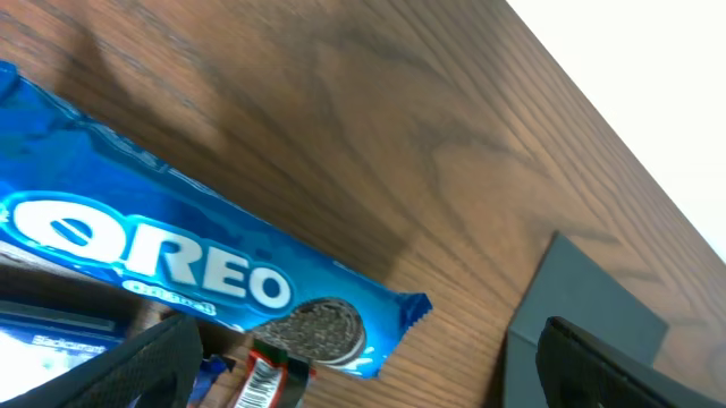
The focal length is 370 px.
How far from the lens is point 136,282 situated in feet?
0.411

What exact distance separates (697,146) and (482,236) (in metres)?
0.195

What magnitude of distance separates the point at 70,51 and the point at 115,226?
0.076m

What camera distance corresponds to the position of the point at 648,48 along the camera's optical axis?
0.759ft

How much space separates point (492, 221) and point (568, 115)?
100 mm

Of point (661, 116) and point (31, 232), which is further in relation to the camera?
point (661, 116)

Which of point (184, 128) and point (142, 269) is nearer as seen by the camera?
point (142, 269)

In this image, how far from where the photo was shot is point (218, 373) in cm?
16.3

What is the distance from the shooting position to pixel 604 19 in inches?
9.01

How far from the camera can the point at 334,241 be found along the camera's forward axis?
0.195 meters

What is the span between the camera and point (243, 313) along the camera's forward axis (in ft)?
0.448

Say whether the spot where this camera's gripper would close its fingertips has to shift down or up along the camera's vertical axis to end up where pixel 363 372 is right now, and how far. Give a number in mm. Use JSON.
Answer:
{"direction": "down", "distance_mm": 42}

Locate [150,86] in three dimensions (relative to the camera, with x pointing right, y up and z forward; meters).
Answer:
(-0.089, 0.049, 0.151)

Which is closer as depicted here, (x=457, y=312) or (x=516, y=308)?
(x=457, y=312)

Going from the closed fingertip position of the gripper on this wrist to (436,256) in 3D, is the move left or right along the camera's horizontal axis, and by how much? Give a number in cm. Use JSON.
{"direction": "right", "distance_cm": 4.4}

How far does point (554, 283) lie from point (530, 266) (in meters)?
0.031

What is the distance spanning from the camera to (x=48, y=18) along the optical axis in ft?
0.443

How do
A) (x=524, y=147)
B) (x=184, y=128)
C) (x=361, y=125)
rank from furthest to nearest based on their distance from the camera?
(x=524, y=147) → (x=361, y=125) → (x=184, y=128)

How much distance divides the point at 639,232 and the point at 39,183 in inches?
15.68

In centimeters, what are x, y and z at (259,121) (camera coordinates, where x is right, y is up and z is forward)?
(-5.0, 3.9, 17.1)

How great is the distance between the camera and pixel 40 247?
11.5 cm

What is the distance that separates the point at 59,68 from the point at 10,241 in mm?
68

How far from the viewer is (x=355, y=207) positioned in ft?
0.651

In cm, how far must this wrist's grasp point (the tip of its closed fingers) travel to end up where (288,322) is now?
5.8

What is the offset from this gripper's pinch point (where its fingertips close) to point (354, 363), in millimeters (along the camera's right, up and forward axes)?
(-4, -35, 64)

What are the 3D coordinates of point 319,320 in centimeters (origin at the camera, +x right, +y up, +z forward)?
(-1.9, -4.6, 14.8)

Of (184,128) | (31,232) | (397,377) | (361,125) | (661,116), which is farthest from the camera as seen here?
(661,116)
